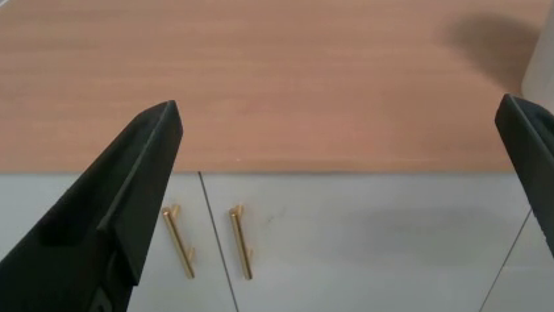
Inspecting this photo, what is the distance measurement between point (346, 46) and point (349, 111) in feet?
0.51

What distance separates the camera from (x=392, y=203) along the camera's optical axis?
51.2 centimetres

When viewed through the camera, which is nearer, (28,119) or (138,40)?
(28,119)

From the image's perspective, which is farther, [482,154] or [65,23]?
[65,23]

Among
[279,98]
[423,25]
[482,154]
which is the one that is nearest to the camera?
[482,154]

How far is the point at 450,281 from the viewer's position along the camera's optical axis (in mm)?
656

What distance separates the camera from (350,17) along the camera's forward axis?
685 millimetres

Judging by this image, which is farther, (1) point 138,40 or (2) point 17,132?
(1) point 138,40

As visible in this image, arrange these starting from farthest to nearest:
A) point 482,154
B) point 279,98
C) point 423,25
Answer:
point 423,25
point 279,98
point 482,154

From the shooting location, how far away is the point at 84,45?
2.164 ft

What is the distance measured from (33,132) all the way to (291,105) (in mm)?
299

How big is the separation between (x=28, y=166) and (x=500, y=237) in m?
0.58

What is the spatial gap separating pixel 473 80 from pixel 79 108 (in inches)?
19.46

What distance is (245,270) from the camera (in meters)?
0.58

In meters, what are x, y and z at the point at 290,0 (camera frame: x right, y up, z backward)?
(0.023, 0.275, -0.746)

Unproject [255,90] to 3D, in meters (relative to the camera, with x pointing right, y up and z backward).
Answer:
(-0.026, 0.084, -0.545)

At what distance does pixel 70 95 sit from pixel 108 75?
5.6 centimetres

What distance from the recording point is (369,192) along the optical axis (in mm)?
498

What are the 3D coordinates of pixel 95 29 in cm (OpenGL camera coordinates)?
(-28.8, 20.2, -69.6)

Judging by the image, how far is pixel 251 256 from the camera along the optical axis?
618mm

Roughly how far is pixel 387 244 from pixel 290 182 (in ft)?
0.61

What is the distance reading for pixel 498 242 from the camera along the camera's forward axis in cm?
57.2

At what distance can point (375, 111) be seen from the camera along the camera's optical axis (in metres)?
0.50
